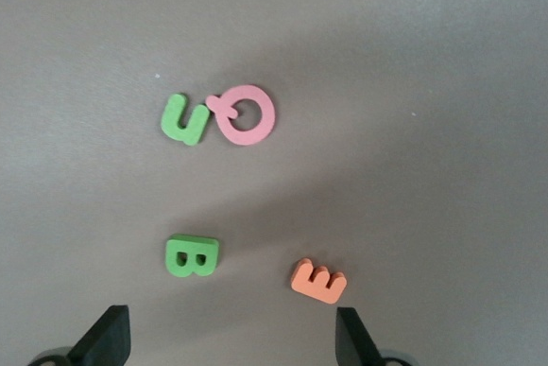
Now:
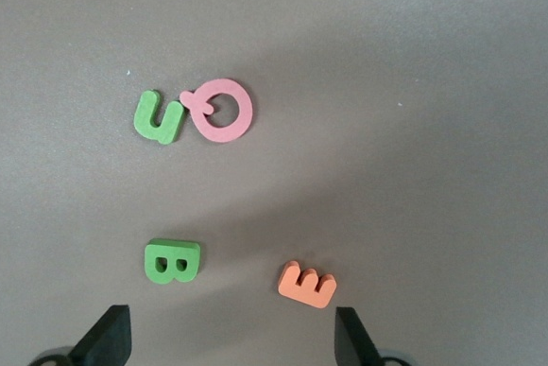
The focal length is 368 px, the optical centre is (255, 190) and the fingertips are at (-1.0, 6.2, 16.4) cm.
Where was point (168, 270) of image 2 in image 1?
[188, 264]
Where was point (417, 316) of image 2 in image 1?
[421, 314]
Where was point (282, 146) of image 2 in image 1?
[300, 149]
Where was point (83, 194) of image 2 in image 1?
[109, 190]
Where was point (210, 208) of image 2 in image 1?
[229, 206]
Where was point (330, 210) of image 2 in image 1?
[343, 212]
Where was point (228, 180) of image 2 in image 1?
[248, 180]
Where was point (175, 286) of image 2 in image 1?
[193, 279]
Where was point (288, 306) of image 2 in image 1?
[300, 301]
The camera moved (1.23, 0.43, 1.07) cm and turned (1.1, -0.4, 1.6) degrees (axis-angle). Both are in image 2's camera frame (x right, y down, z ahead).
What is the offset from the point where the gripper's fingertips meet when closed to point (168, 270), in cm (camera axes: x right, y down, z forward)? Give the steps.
Match in image 1: (188, 264)
Lens distortion: small
Corrected for the turn = (188, 264) rotated by (-1.1, 0.4, -1.6) degrees = (193, 273)
Parallax in x = 193 - 168 = 25 px
Pixels from centre = 193 - 255 = -62 px
Depth = (focal length * move right - pixels from centre * move ahead) / parallax = (368 * 1.23 - (-62) * 1.07) / 25 = (452.64 - (-66.34)) / 25 = 518.98 / 25 = 20.8 cm
Right of the camera = (x - centre x) * depth / focal length = (168 - 255) * 20.8 / 368 = -4.9 cm
Down from the camera = (y - centre y) * depth / focal length = (270 - 190) * 20.8 / 368 = 4.5 cm
Offset = (right, down, depth) - fingertips = (-4.9, 4.5, 20.8) - (-1.0, 6.2, 16.4) = (-3.9, -1.7, 4.4) cm
Would closing now pinch that exact spot? no
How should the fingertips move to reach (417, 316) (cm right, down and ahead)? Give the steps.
Match in image 1: (421, 314)
Lens distortion: small
Corrected for the turn = (421, 314) rotated by (-1.1, 0.4, -1.6) degrees = (429, 318)
Parallax in x = 429 - 417 = 12 px
Pixels from centre = 429 - 255 = 174 px
Depth = (focal length * move right - pixels from centre * move ahead) / parallax = (368 * 1.23 - 174 * 1.07) / 12 = (452.64 - 186.18) / 12 = 266.46 / 12 = 22.2 cm
Right of the camera: about 9.9 cm
Down from the camera: about 7.7 cm
Offset = (right, down, depth) - fingertips = (9.9, 7.7, 22.2) - (-1.0, 6.2, 16.4) = (10.9, 1.5, 5.8) cm
Would closing now pinch that exact spot? no
